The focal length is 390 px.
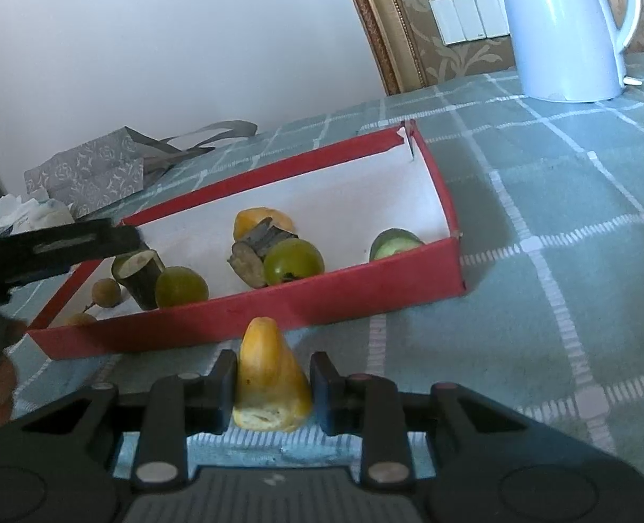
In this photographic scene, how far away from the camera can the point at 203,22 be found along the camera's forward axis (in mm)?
712

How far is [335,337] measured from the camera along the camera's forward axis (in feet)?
0.645

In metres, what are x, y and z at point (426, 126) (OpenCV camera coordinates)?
(0.122, -0.153, 0.422)

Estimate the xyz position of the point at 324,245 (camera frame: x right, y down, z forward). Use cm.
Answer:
(0.2, -1.1, 26.7)

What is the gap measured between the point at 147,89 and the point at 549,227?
893mm

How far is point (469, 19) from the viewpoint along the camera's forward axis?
57.9 cm

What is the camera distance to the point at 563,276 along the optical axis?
6.87 inches

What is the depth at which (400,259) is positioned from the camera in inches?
6.97

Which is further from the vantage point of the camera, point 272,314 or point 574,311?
point 272,314

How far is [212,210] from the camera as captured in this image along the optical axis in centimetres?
37.2

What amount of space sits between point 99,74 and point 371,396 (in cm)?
102.0

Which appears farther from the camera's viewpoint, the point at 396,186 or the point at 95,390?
the point at 396,186

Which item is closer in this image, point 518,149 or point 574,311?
point 574,311

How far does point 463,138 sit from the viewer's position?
36.1 cm

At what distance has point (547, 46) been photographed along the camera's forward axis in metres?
0.353

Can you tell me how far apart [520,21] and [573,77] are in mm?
91

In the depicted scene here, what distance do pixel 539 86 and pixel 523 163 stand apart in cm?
19.8
